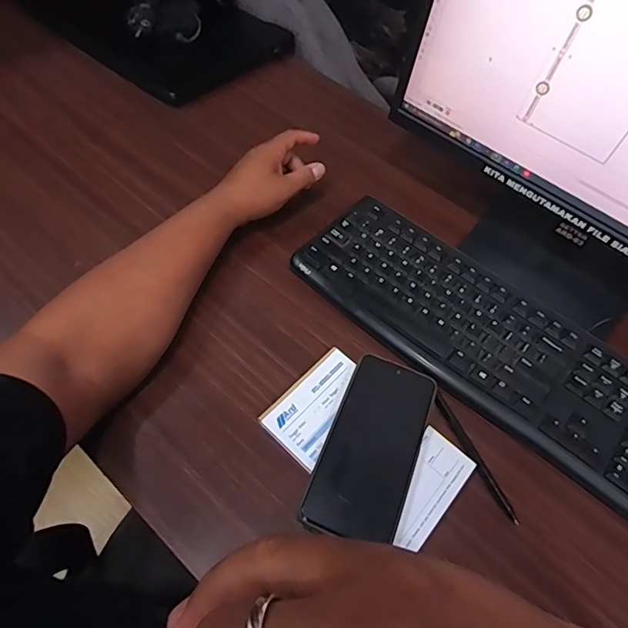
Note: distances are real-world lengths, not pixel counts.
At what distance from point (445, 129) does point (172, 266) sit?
342mm

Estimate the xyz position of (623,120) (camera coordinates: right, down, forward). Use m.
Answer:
(0.277, -0.173, 0.425)

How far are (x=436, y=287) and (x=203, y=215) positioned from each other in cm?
25.5

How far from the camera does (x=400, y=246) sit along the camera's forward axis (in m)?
0.54

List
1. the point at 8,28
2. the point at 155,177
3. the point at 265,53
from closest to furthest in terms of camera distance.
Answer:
the point at 155,177
the point at 265,53
the point at 8,28

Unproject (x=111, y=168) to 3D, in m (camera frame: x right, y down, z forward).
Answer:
(-0.259, -0.186, 0.610)

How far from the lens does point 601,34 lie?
40.0 centimetres

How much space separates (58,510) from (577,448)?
0.46 meters

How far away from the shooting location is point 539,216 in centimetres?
58.2

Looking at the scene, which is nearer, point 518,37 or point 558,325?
point 518,37

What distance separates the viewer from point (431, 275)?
0.52 metres

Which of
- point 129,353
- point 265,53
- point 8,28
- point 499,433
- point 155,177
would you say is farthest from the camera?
point 8,28

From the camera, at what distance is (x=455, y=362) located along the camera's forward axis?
46.3 centimetres

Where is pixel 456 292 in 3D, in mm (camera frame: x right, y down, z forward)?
(153, -24, 509)

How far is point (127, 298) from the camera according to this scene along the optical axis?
403mm

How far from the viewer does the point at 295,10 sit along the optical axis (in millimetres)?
747

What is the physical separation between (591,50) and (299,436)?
421 mm

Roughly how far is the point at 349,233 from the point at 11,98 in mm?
506

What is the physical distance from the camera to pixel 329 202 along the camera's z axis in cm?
60.7

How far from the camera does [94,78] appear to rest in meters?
0.65

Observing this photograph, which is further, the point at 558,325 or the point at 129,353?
the point at 558,325

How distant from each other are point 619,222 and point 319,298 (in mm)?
312

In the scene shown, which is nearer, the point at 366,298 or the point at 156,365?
the point at 156,365
